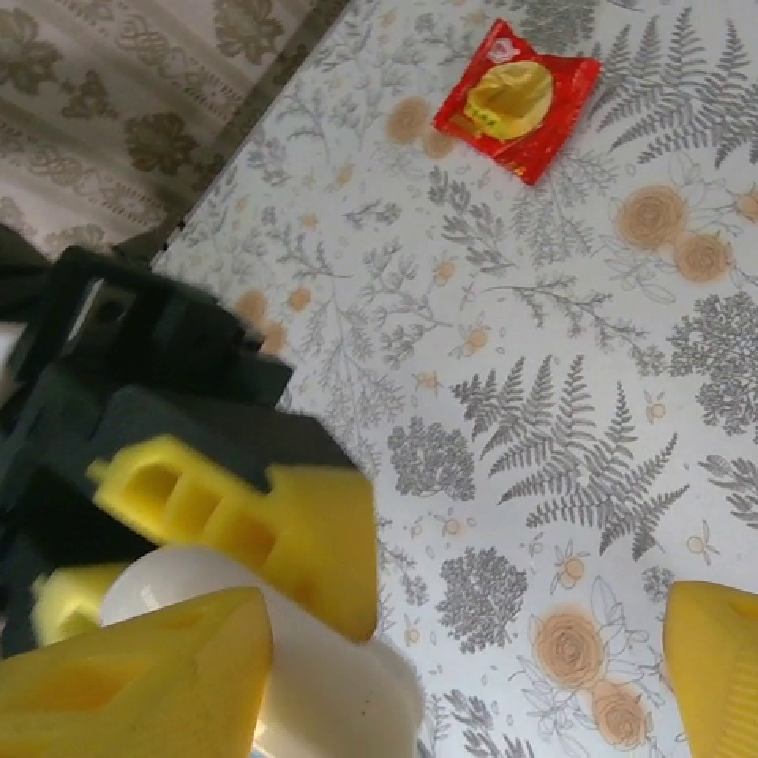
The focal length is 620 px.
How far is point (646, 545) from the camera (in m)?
0.331
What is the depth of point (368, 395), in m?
0.441
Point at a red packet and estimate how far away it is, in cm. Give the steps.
Position in the image: (515, 103)
Edges: (485, 152), (544, 55)
Apparent size = √((544 - 485)² + (152 - 55)²) = 114 px
Real size ≈ 7.5 cm
Depth = focal length · real size / apparent size = 620 · 7.5 / 114 = 40.8 cm
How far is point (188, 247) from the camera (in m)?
0.579
